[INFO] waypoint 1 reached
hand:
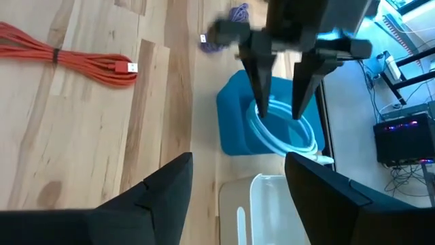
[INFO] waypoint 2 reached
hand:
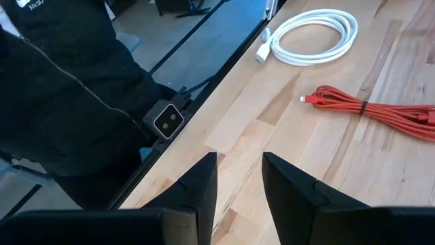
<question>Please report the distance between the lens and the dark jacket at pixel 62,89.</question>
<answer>0.374 m</answer>
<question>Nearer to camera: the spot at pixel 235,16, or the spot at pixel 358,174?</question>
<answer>The spot at pixel 358,174</answer>
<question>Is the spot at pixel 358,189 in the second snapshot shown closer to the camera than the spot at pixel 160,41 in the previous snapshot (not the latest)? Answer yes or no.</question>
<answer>Yes</answer>
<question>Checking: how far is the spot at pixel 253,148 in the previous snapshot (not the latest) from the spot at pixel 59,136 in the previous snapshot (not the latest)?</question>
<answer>0.235 m</answer>
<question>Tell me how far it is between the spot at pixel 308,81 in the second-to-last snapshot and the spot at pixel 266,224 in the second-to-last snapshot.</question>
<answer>0.239 m</answer>
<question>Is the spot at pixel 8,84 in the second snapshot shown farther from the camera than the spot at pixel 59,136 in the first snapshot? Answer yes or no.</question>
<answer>Yes</answer>
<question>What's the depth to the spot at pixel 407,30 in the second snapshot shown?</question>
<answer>0.338 m</answer>
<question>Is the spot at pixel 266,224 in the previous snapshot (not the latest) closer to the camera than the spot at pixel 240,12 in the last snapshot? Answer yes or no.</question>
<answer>Yes</answer>
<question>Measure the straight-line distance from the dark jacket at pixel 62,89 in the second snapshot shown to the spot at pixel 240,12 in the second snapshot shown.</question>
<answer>2.127 m</answer>
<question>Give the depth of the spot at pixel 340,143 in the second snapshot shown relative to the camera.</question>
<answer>0.266 m</answer>
